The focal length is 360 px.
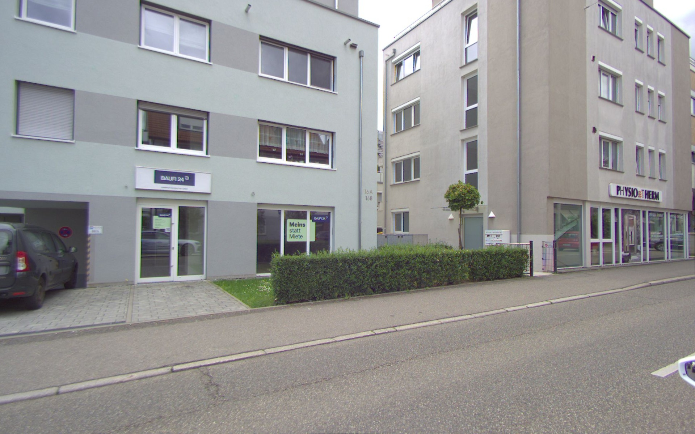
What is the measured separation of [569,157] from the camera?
528 inches

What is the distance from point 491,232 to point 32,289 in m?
13.5

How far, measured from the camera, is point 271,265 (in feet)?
23.9

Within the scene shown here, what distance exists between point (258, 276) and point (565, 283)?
348 inches

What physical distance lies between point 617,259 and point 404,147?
35.7ft

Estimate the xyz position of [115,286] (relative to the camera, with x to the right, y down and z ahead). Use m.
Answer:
(-5.90, 1.63, 8.95)

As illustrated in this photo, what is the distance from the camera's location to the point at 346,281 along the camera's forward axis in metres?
7.94

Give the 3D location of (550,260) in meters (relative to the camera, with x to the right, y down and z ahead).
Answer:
(7.10, 1.40, 12.65)

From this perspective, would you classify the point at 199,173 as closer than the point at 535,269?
Yes

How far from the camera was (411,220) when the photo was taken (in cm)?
1855

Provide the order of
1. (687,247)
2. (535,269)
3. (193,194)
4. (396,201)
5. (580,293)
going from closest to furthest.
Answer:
1. (580,293)
2. (193,194)
3. (535,269)
4. (396,201)
5. (687,247)

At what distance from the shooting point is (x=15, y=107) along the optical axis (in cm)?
869

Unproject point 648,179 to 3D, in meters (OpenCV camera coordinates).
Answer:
(14.17, -1.85, 16.92)

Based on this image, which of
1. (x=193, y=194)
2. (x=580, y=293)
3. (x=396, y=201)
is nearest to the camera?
(x=580, y=293)

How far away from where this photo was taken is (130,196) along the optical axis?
9.81 m

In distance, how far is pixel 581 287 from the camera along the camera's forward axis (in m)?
9.40

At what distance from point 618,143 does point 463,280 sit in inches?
442

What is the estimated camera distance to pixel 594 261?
47.8 ft

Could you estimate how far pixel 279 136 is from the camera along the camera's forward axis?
1227cm

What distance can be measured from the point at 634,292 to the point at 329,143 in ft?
33.1

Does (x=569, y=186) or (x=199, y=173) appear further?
(x=569, y=186)

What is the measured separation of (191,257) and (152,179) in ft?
10.9

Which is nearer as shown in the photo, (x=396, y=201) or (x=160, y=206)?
(x=160, y=206)
